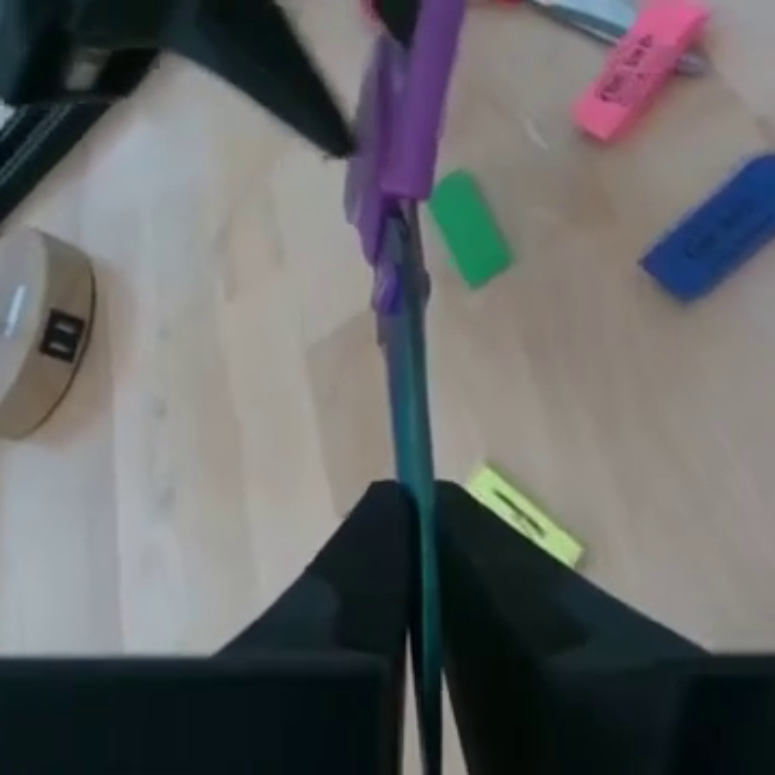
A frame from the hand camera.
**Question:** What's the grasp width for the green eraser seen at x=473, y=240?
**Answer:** 1.9cm

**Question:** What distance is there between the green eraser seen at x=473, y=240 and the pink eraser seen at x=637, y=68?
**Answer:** 7.8cm

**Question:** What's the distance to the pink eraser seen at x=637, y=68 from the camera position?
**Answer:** 23.3cm

